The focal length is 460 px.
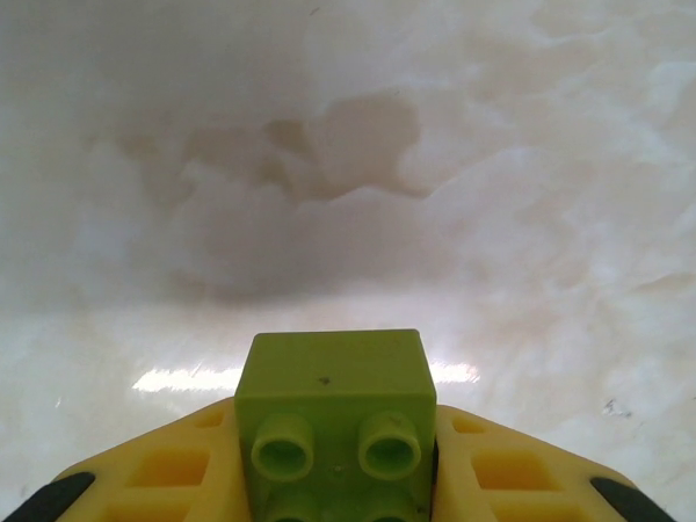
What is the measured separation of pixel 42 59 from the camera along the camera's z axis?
0.10 meters

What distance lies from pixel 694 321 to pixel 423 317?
0.320ft

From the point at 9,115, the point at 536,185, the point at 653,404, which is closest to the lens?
the point at 9,115

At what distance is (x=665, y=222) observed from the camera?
0.14 metres

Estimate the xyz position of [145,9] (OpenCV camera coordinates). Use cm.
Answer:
(-4.7, -5.8, 10.3)

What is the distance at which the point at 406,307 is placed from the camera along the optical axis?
0.14 meters

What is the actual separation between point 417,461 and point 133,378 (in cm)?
8.9

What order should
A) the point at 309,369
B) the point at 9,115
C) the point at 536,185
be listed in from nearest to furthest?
the point at 309,369, the point at 9,115, the point at 536,185

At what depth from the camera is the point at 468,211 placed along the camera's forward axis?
13.1 centimetres

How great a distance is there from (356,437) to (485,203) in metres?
0.08

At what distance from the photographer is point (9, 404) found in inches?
4.72

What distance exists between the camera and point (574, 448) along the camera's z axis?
0.526ft

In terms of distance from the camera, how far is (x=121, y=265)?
0.12m

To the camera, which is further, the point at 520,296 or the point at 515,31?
the point at 520,296

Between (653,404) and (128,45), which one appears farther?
(653,404)

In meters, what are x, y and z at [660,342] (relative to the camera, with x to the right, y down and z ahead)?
(0.106, 0.028, 0.156)

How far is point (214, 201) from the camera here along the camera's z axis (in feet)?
0.38

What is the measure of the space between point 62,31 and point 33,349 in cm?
7.9

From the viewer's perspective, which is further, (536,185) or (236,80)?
(536,185)

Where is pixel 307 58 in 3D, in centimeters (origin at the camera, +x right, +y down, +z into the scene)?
(-1.0, -5.0, 11.3)

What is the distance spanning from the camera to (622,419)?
16.1 centimetres

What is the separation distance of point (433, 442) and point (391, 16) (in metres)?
0.10
